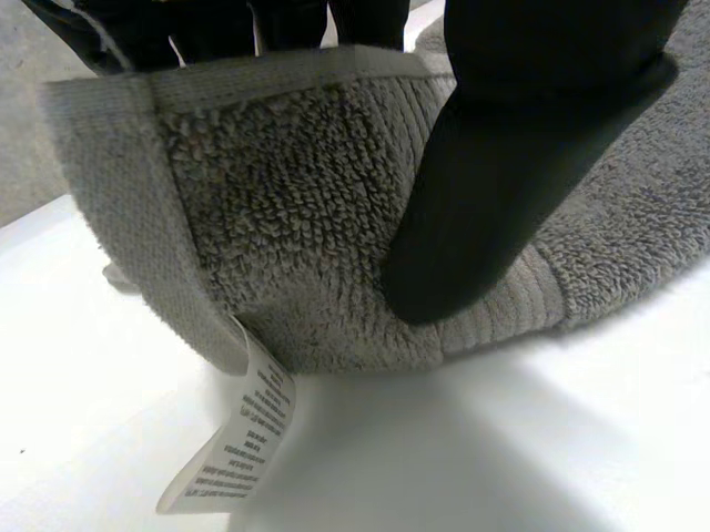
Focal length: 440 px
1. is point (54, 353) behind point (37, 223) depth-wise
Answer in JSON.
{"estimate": false}
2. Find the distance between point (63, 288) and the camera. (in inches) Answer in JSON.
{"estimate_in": 12.2}
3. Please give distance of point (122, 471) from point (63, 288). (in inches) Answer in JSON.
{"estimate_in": 7.9}
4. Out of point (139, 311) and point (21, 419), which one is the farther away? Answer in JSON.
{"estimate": "point (139, 311)"}
